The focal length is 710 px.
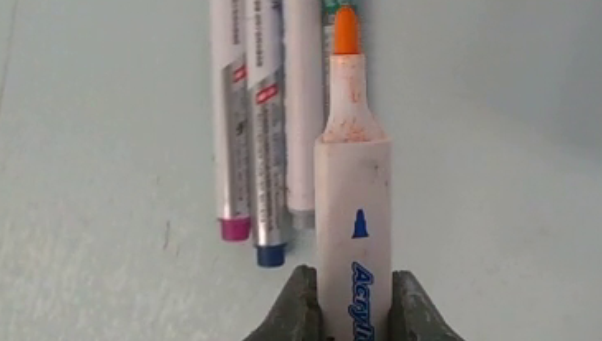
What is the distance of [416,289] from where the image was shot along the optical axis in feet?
0.411

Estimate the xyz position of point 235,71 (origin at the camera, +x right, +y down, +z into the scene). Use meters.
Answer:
(-0.019, -0.029, 0.213)

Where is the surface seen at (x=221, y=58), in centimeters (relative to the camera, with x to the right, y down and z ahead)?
(-2.3, -3.3, 21.2)

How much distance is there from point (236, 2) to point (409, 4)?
0.050 metres

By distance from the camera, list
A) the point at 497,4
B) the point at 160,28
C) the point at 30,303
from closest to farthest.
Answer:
the point at 497,4 → the point at 160,28 → the point at 30,303

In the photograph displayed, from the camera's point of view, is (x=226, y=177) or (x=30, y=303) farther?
(x=30, y=303)

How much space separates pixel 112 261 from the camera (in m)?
0.242

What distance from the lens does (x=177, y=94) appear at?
22.7 cm

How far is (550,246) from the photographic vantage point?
0.204m

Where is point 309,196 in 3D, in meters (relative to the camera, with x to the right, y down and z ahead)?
(0.003, 0.008, 0.210)

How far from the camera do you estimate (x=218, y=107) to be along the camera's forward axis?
21.6 centimetres

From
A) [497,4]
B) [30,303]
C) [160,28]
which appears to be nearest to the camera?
[497,4]

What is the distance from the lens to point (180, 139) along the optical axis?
0.229 meters

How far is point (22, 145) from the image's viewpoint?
0.798 feet

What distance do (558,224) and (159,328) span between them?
0.440 feet

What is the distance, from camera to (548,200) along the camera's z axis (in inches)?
7.96

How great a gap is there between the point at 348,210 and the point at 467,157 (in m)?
0.100

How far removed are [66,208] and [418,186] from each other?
0.117 meters

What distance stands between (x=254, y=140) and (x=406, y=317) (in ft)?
0.371

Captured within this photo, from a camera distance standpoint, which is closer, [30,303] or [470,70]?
[470,70]

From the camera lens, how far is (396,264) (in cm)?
21.6

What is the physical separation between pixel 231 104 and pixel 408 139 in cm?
5.3

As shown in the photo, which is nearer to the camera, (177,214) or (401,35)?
(401,35)
